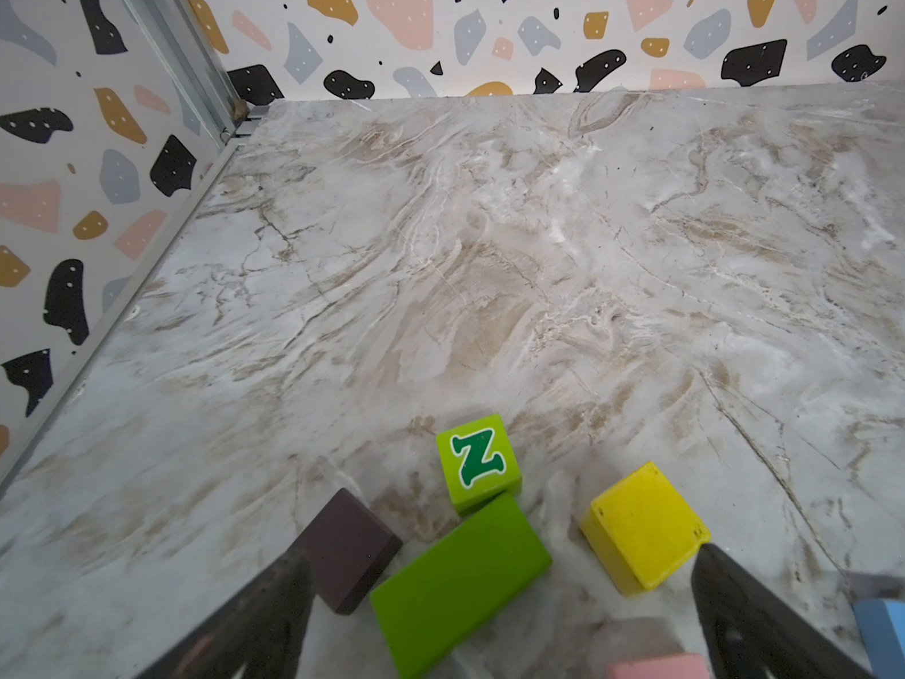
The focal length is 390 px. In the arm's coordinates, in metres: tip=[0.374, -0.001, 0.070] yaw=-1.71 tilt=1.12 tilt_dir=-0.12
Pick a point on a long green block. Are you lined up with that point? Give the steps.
Long green block: pixel (461, 586)
Going straight down, the gripper lands at: (507, 594)
Error right in the picture ≈ -0.016 m
Error up in the picture ≈ 0.003 m
Picture right, in the arm's axes = (cos(yaw), sin(yaw)) = (cos(-1.71), sin(-1.71)) = (-0.139, -0.990)
Picture up, in the arm's axes = (-sin(yaw), cos(yaw)) = (0.990, -0.139)
Move = error right × picture right + error up × picture up = -0.016 × (-0.139, -0.990) + 0.003 × (0.990, -0.139) = (0.005, 0.015) m
Goal = tip + move = (0.374, -0.001) + (0.005, 0.015) = (0.379, 0.014) m
Length of the move = √(0.005² + 0.015²) = 0.016 m
Lined up (within 0.02 m)? 0.016 < 0.02, so yes
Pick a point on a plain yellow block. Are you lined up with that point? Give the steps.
Plain yellow block: pixel (643, 528)
Going straight down, the gripper lands at: (507, 594)
Error right in the picture ≈ 0.045 m
Error up in the picture ≈ 0.015 m
Picture right, in the arm's axes = (cos(yaw), sin(yaw)) = (cos(-1.71), sin(-1.71)) = (-0.139, -0.990)
Picture up, in the arm's axes = (-sin(yaw), cos(yaw)) = (0.990, -0.139)
Move = error right × picture right + error up × picture up = 0.045 × (-0.139, -0.990) + 0.015 × (0.990, -0.139) = (0.009, -0.047) m
Goal = tip + move = (0.374, -0.001) + (0.009, -0.047) = (0.383, -0.048) m
Length of the move = √(0.009² + (-0.047)²) = 0.048 m
Lined up (within 0.02 m)? 0.048 ≥ 0.02, so no
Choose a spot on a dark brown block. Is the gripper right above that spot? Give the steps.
Dark brown block: pixel (348, 549)
Going straight down, the gripper lands at: (507, 594)
Error right in the picture ≈ -0.058 m
Error up in the picture ≈ 0.014 m
Picture right, in the arm's axes = (cos(yaw), sin(yaw)) = (cos(-1.71), sin(-1.71)) = (-0.139, -0.990)
Picture up, in the arm's axes = (-sin(yaw), cos(yaw)) = (0.990, -0.139)
Move = error right × picture right + error up × picture up = -0.058 × (-0.139, -0.990) + 0.014 × (0.990, -0.139) = (0.022, 0.055) m
Goal = tip + move = (0.374, -0.001) + (0.022, 0.055) = (0.396, 0.054) m
Length of the move = √(0.022² + 0.055²) = 0.059 m
Lined up (within 0.02 m)? 0.059 ≥ 0.02, so no
